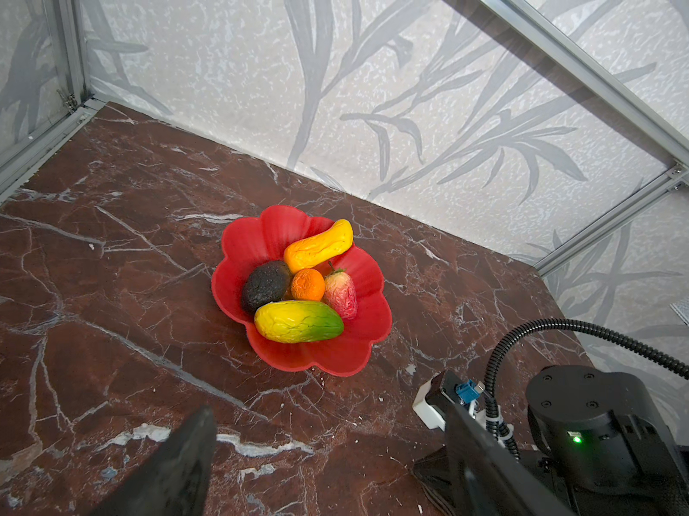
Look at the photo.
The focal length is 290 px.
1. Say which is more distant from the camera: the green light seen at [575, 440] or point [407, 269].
Point [407, 269].
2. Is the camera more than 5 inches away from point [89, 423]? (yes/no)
Yes.
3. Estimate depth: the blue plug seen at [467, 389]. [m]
0.292 metres.
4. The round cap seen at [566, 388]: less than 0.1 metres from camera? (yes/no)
No.
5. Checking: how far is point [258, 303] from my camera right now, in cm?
34.7 centimetres.
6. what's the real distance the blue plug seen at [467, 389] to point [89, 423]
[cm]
34.9 centimetres.
